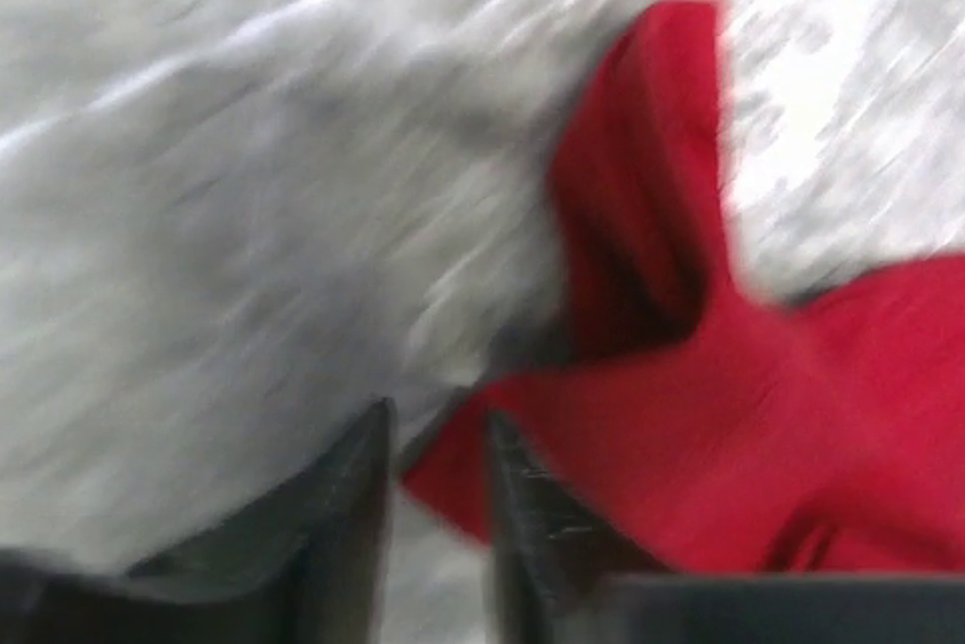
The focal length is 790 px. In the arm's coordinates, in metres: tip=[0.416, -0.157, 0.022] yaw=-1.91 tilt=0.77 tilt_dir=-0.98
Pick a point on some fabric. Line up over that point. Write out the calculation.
Fabric: pixel (913, 424)
Spot straight below the gripper: (417, 409)
Error right in the image ≈ 0.149 m
Error up in the image ≈ -0.029 m
Image right, in the arm's axes = (cos(yaw), sin(yaw)) = (cos(-1.91), sin(-1.91)) = (-0.333, -0.943)
Image up, in the arm's axes = (-sin(yaw), cos(yaw)) = (0.943, -0.333)
Move = error right · image right + error up · image up = 0.149 · (-0.333, -0.943) + (-0.029) · (0.943, -0.333) = (-0.077, -0.131) m
New position = tip + move = (0.416, -0.157) + (-0.077, -0.131) = (0.339, -0.288) m
Length of the move = √((-0.077)² + (-0.131)²) = 0.152 m
Lined up before the move (within 0.02 m)? 0.152 ≥ 0.02, so no
